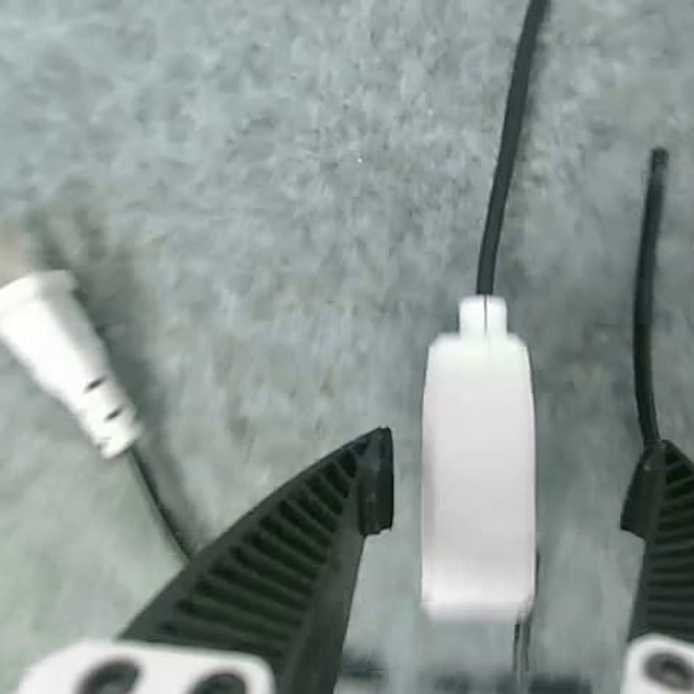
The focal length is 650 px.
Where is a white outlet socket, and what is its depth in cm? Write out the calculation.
Position in the image: (477, 479)
Edges: (422, 459), (535, 459)
Apparent size = 535 - 422 = 113 px
Physical size ≈ 2.1 cm
Depth = focal length × physical size / apparent size = 650 × 2.1 / 113 = 12.1 cm
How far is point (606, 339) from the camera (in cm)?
15.3
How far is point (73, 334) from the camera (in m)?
0.143
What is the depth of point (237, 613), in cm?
8.3
